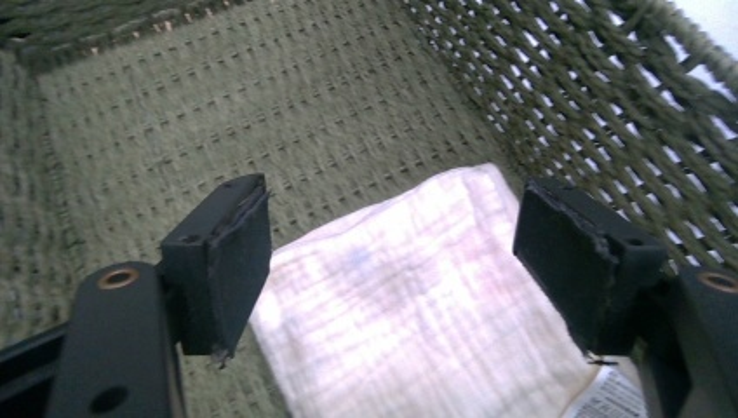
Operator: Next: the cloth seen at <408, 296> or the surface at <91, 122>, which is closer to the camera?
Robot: the cloth seen at <408, 296>
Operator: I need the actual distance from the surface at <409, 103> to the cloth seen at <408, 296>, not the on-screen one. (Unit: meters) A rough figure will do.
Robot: about 0.13m
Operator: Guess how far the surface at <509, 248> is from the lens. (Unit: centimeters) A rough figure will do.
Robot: about 18cm
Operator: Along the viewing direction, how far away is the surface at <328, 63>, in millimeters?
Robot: about 254mm
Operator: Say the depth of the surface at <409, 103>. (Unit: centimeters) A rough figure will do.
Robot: about 24cm
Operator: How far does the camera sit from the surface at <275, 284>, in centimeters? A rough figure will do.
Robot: about 18cm
